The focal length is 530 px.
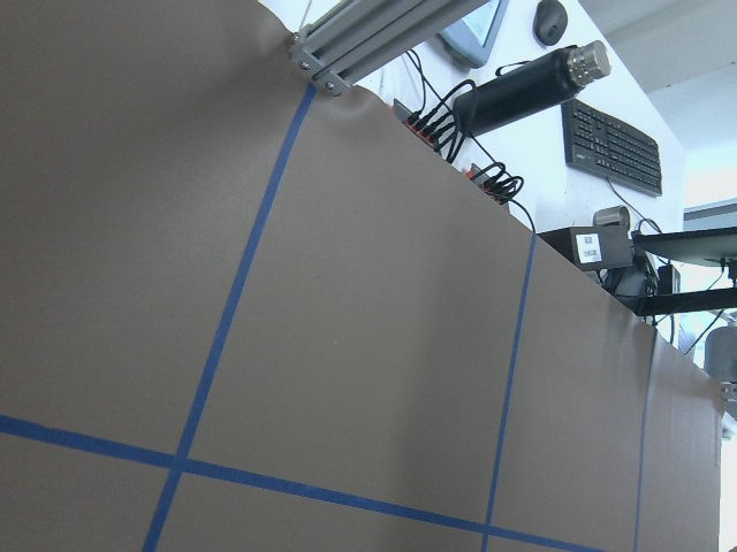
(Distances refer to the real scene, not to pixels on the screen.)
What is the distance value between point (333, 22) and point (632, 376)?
30.55 inches

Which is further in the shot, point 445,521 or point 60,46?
point 445,521

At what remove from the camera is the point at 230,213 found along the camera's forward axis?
458 millimetres

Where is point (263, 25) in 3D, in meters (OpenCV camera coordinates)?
(-0.098, -0.235, 0.498)

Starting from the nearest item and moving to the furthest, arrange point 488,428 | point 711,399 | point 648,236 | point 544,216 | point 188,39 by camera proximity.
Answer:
point 188,39 → point 488,428 → point 648,236 → point 544,216 → point 711,399

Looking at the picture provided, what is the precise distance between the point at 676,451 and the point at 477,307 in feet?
2.093

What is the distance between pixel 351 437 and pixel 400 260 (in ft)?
0.634

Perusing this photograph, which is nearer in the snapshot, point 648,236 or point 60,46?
point 60,46

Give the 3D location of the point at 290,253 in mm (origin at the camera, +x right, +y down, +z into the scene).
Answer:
(-72, -23, 493)

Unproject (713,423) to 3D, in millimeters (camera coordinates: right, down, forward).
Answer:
(745, 315, 1151)

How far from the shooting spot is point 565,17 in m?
1.077

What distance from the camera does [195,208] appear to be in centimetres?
43.8

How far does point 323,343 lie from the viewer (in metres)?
0.506

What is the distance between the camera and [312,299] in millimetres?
503

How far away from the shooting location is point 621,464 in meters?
0.860

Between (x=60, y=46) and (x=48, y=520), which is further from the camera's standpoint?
(x=60, y=46)

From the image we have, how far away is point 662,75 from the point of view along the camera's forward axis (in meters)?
2.053

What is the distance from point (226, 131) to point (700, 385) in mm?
1115

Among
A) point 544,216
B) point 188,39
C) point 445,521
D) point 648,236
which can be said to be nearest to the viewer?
point 188,39

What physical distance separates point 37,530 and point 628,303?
3.505 ft

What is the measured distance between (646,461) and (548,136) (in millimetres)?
616

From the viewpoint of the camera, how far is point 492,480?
0.644m

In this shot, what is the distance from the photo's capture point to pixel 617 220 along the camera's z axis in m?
1.085
